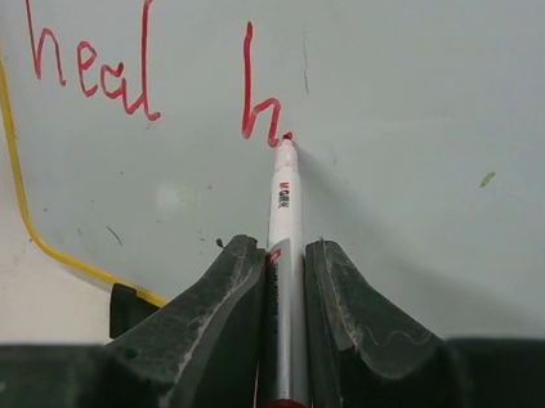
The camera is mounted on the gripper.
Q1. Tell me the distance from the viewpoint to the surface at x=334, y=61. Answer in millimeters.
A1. 192 mm

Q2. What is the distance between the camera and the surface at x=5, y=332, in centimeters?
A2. 35.9 cm

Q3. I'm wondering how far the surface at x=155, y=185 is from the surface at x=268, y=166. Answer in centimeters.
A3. 6.9 cm

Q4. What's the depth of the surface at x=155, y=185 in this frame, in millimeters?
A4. 268 mm

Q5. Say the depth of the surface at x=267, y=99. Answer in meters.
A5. 0.214 m

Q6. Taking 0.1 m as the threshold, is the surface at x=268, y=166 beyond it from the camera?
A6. yes

